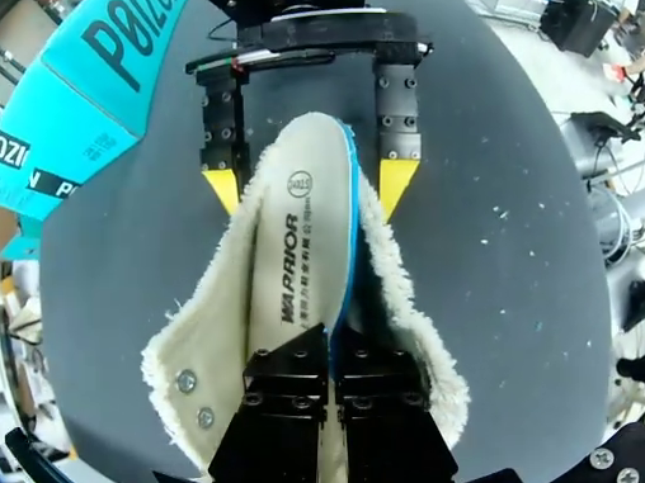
Q: Tell me: the white blue-edged insole at column 291, row 264 or the spot at column 475, row 226, which is nearer the camera?
A: white blue-edged insole at column 291, row 264
Q: Which is closer to the camera if you compare the spot at column 412, row 181 and the spot at column 263, row 230?
A: spot at column 263, row 230
Q: What's the range from the camera to the spot at column 238, row 142, in metres? No need to be exact. Number only.
A: 0.13
